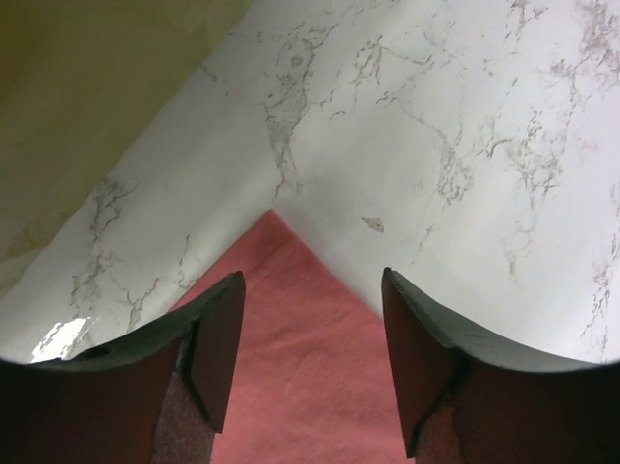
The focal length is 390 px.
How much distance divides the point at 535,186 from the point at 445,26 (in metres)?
0.087

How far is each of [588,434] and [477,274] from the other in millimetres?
155

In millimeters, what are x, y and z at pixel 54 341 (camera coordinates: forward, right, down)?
(157, -105, 45)

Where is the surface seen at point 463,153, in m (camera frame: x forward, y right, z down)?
(0.179, 0.072, -0.037)

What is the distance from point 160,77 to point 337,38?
0.246 ft

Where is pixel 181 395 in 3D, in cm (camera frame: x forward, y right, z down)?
(7.9, -2.7, 3.4)

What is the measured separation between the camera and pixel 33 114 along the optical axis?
0.147 metres

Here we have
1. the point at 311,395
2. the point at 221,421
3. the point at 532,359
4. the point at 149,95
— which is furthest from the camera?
the point at 311,395

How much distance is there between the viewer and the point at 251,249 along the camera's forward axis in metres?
0.166

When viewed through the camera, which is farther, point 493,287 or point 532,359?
point 493,287

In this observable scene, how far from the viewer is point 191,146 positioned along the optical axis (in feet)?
0.519

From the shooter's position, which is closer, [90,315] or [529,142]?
[90,315]

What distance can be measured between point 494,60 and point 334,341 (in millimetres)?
150

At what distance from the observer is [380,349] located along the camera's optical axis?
181 millimetres

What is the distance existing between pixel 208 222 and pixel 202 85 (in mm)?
56

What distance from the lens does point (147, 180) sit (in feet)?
0.515

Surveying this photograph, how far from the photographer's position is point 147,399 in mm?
64

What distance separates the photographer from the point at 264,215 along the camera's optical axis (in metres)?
0.166

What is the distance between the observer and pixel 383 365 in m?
0.183

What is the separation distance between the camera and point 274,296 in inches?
6.70

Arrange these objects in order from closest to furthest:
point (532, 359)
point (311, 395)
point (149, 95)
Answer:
point (532, 359), point (149, 95), point (311, 395)

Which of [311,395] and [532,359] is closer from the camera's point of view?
[532,359]

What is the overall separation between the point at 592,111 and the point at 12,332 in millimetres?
281
